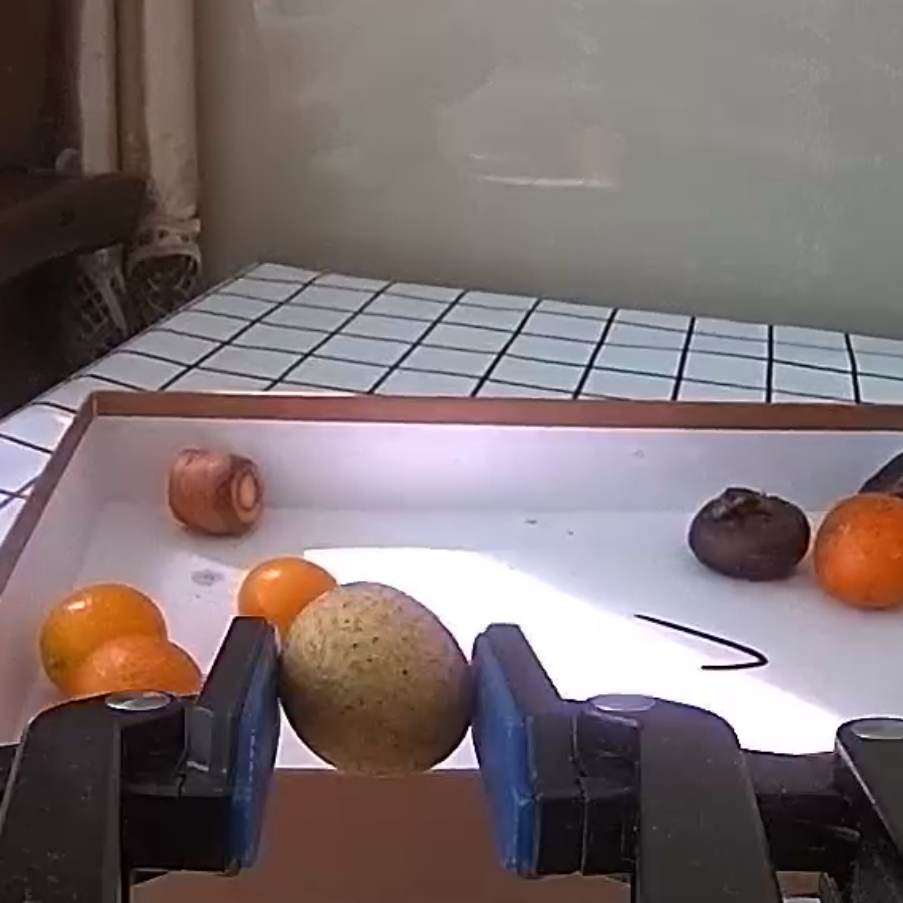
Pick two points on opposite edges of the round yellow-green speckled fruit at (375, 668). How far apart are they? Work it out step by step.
Real size ≈ 2.3 cm
Opposite edges: (375, 583), (375, 773)
Size in the image = 773 − 583 = 190 px
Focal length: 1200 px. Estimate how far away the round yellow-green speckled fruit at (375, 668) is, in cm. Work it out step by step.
Depth = focal length × real size / size in the image = 1200 × 2.3 / 190 = 14.5 cm
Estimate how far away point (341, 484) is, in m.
0.442
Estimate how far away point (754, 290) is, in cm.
71.6
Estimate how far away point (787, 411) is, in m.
0.441
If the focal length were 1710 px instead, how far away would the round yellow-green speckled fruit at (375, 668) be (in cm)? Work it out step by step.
Depth = focal length × real size / size in the image = 1710 × 2.3 / 190 = 20.7 cm
